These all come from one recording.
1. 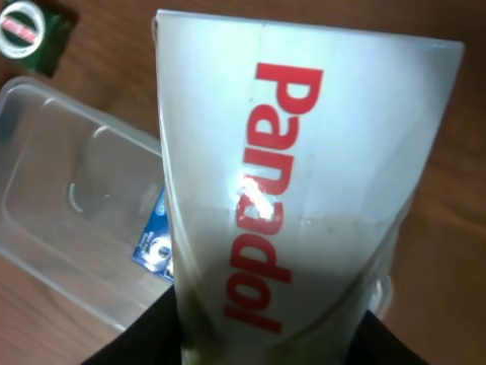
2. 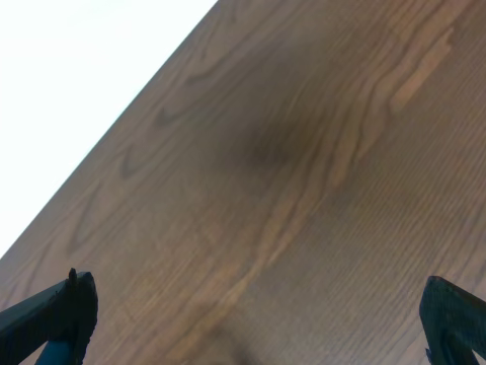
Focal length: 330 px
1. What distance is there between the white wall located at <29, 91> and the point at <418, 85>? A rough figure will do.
The vector from the white wall located at <29, 91> to the point at <418, 85> has a length of 47 centimetres.
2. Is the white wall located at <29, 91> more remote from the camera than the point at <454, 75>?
yep
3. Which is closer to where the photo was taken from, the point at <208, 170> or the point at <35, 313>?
The point at <208, 170> and the point at <35, 313> differ in depth, and the closer of them is the point at <35, 313>.
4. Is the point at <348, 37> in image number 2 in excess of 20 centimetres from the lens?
yep
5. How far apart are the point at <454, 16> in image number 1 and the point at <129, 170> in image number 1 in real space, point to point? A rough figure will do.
The point at <454, 16> in image number 1 and the point at <129, 170> in image number 1 sit about 34 centimetres from each other.
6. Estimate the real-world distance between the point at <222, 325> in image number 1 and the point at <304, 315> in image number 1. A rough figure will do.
Between the point at <222, 325> in image number 1 and the point at <304, 315> in image number 1, the distance is 2 centimetres.
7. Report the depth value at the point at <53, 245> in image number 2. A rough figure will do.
The point at <53, 245> in image number 2 has a depth from the camera of 51 centimetres.
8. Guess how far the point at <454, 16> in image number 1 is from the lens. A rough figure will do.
The distance between the camera and the point at <454, 16> in image number 1 comes out to 28 centimetres.
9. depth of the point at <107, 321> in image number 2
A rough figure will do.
Along the camera's viewing axis, the point at <107, 321> in image number 2 is 43 centimetres out.
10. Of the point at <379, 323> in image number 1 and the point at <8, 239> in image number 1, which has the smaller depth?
Between the point at <379, 323> in image number 1 and the point at <8, 239> in image number 1, the lens is nearest to the point at <379, 323> in image number 1.
